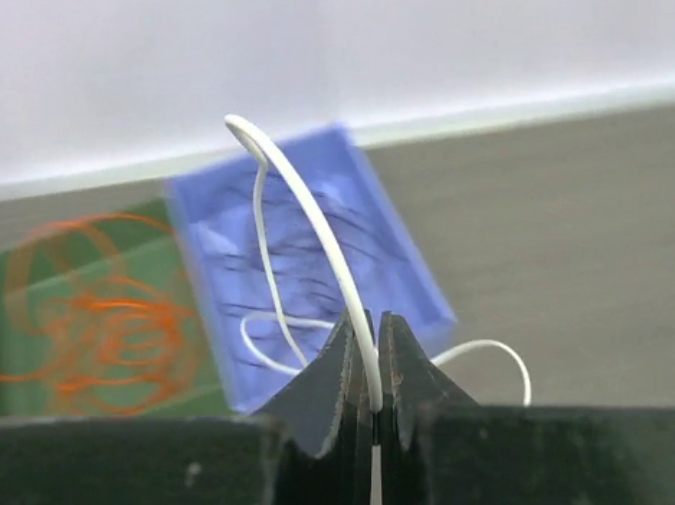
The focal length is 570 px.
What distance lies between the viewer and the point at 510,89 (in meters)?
0.613

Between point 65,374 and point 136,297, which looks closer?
point 65,374

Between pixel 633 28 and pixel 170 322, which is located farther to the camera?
pixel 633 28

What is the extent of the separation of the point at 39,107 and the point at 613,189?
56.8cm

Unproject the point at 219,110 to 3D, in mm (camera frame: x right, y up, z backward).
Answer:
(-120, 146, -594)

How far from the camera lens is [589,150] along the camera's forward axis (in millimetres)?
574

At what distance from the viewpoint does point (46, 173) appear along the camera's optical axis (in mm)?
638

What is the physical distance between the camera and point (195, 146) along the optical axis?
0.631 meters

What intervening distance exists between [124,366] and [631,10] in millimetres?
584

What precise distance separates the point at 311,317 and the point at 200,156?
0.248 meters

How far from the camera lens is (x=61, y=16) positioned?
0.491m

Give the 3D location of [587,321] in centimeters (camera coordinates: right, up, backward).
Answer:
(21.9, -6.0, -47.5)

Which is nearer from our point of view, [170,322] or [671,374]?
[671,374]

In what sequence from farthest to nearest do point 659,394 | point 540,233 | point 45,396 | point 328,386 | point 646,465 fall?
point 540,233 → point 45,396 → point 659,394 → point 328,386 → point 646,465

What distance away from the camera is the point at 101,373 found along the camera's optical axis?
1.623 ft

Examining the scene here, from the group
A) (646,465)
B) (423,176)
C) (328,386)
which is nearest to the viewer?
(646,465)

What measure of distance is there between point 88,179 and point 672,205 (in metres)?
0.608

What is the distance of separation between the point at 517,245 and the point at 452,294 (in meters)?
0.082

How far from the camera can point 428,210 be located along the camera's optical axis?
0.553 metres

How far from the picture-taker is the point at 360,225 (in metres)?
0.544

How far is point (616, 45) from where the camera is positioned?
1.884 feet

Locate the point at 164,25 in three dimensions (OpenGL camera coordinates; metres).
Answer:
(-0.150, 0.198, -0.507)

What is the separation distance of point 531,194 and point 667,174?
0.144 metres
